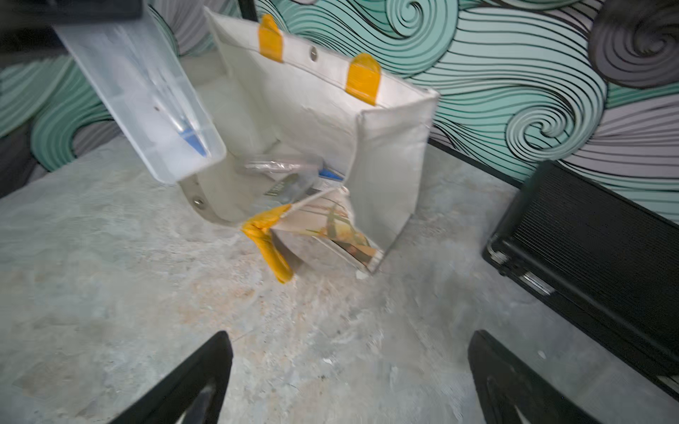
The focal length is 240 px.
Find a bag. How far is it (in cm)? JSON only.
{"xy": [293, 99], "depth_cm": 31.2}
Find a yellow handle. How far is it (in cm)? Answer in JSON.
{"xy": [255, 227], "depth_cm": 20.7}
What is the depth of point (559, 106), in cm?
37.6
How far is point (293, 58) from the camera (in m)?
0.289
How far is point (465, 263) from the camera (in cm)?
37.7
